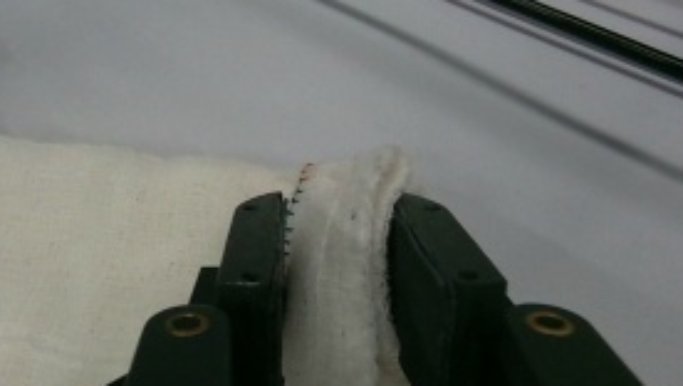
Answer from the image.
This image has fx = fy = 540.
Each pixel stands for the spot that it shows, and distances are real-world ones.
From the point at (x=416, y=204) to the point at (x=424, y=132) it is 50 mm.
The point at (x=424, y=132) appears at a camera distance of 141 mm.
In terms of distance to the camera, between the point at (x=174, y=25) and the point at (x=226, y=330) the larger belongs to the point at (x=174, y=25).
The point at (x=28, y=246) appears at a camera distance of 108 mm.
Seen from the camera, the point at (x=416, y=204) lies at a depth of 95 mm.
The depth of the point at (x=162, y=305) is 100 mm.
